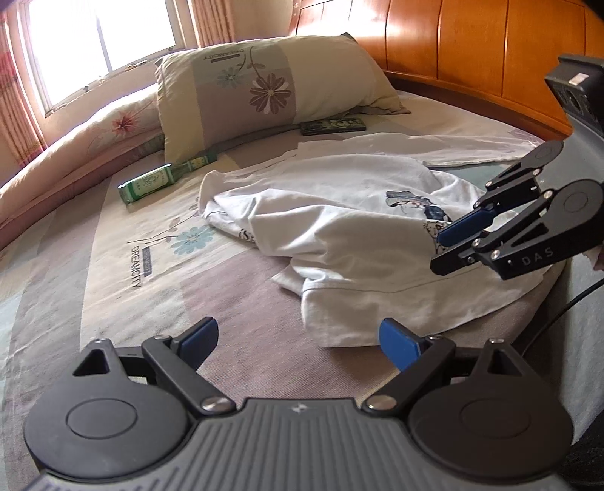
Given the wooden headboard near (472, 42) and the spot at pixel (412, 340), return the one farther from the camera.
wooden headboard near (472, 42)
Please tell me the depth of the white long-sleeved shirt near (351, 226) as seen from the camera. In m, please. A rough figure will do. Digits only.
0.28
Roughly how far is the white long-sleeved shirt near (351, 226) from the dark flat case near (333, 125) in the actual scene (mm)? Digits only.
468
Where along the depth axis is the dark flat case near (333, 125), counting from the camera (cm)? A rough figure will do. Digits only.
64
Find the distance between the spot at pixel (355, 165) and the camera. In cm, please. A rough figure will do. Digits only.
47
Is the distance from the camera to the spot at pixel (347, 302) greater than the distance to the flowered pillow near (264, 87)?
Nope.
